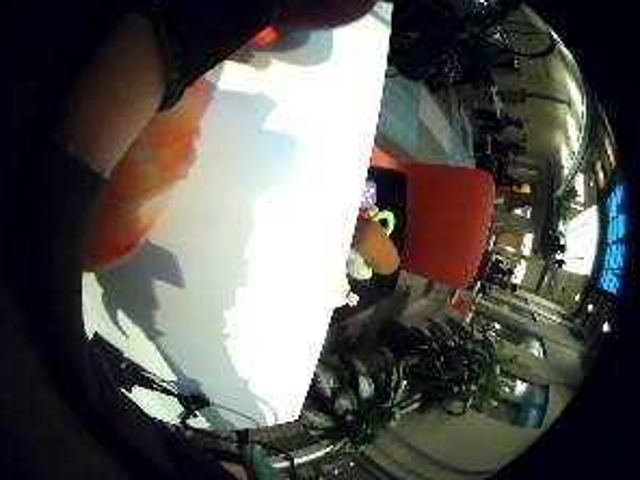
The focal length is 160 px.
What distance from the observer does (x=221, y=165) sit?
78 mm

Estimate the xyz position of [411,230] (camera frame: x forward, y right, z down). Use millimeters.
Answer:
(501, 309, -30)

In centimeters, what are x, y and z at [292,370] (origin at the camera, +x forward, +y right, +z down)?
(16.4, -3.4, 15.7)

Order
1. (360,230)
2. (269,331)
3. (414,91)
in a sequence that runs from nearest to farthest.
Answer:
(269,331), (360,230), (414,91)

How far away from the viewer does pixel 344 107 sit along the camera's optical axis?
0.10m

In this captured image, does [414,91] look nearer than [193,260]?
No

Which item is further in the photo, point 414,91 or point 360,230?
point 414,91

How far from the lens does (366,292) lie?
52.0 cm

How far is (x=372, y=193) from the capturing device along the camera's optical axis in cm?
40.9

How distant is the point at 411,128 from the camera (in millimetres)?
1244

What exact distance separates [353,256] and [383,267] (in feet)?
0.29

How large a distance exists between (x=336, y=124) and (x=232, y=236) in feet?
0.34

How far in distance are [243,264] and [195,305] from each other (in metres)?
0.05

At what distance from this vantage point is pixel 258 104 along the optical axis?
0.243 feet

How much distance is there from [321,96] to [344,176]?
0.06m

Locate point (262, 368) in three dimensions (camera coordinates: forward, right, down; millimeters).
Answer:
(140, -61, 136)

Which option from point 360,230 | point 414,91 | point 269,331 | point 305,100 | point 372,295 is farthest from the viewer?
point 414,91

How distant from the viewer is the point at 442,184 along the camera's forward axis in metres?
0.40

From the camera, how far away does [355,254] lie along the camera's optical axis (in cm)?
43.2

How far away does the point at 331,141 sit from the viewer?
0.10 m

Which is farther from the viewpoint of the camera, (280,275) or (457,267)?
(457,267)

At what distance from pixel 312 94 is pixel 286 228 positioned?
0.09 meters

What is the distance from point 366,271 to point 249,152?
465 mm
